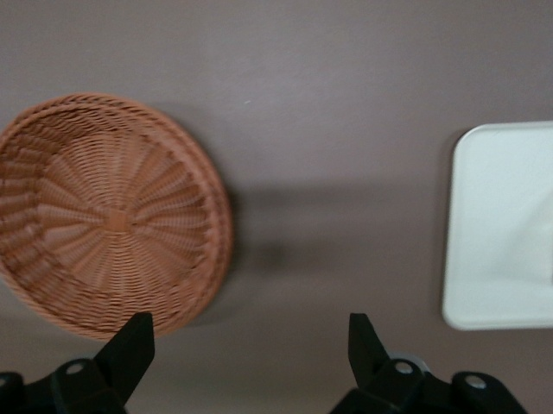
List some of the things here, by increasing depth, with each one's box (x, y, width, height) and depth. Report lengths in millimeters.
brown wicker basket: [0, 93, 232, 246]; 421 mm
white plastic tray: [443, 122, 110, 207]; 435 mm

